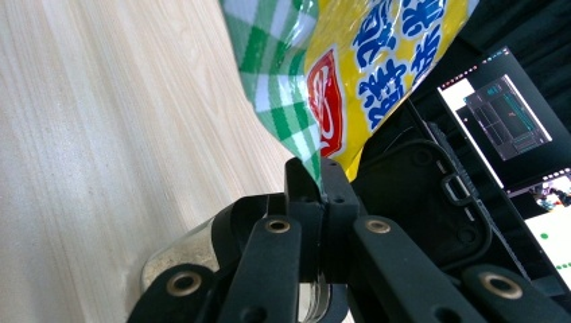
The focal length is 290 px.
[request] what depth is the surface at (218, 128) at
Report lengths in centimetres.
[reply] It's about 29.1 centimetres away.
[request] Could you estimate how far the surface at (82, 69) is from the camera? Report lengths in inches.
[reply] 8.0 inches, roughly.
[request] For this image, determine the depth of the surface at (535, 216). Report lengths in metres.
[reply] I'd say 1.454 metres.
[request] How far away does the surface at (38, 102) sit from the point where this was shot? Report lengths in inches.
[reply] I'd say 6.6 inches.
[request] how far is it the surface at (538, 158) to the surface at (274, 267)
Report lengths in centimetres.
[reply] My estimate is 187.1 centimetres.
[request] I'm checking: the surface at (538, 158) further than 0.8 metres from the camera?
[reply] Yes
